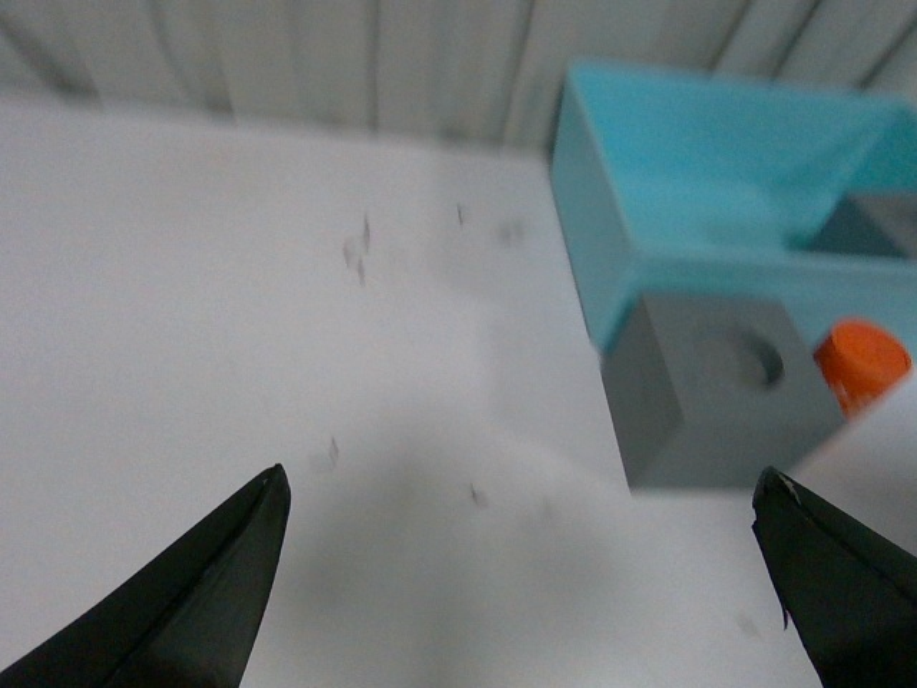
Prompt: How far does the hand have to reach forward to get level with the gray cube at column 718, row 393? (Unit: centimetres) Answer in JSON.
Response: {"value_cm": 16.7}

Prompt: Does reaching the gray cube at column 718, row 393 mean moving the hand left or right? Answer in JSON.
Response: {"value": "right"}

